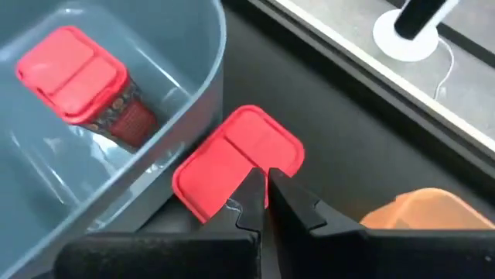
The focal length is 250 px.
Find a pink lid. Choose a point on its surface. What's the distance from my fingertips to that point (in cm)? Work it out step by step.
Where the fingertips would meet: pixel (271, 179), depth: about 10.9 cm
Pink lid: pixel (76, 77), depth: about 14.9 cm
Forward = object depth - fingertip depth = 14.9 - 10.9 = 4.0 cm
Right of the fingertips: about -11.3 cm
Down from the fingertips: about -5.4 cm
Distance = sqrt(forward^2 + right^2 + down^2) = sqrt(4.0^2 + (-11.3)^2 + (-5.4)^2) = 13.1 cm
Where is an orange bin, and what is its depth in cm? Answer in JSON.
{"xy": [428, 208], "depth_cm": 14.1}
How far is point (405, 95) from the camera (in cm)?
20.8
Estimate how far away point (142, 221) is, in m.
0.183
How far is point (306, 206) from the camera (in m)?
0.070
